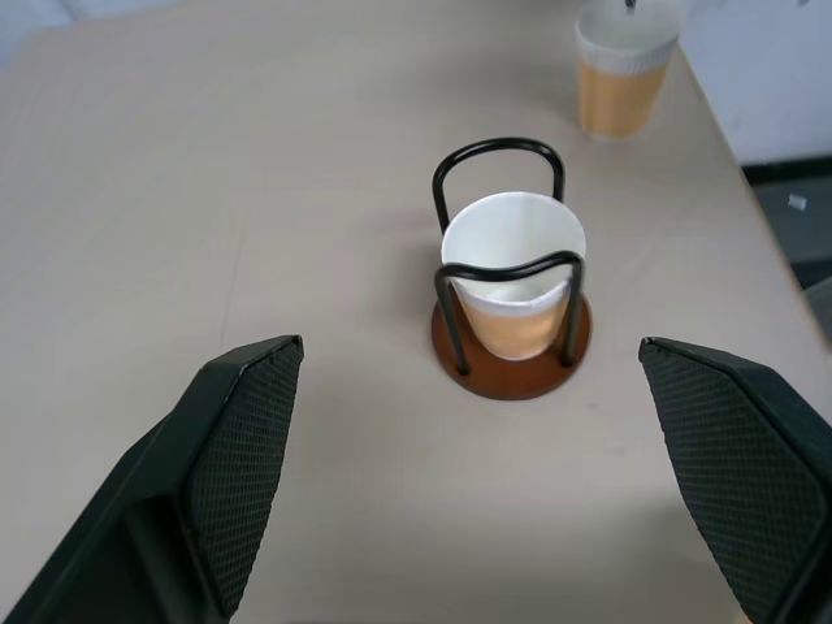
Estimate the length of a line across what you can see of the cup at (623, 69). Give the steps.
Physical size ~ 5.9 cm
Edge pixels: (580, 69), (666, 69)
Apparent size = 666 - 580 = 86 px
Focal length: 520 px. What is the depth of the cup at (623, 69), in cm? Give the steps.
Distance = focal length * physical size / apparent size = 520 * 5.9 / 86 = 35.7 cm
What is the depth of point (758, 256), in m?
0.339
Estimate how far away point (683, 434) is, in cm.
8.9
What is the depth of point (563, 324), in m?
0.317
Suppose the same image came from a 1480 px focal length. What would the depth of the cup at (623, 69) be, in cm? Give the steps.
Distance = focal length * physical size / apparent size = 1480 * 5.9 / 86 = 101.5 cm
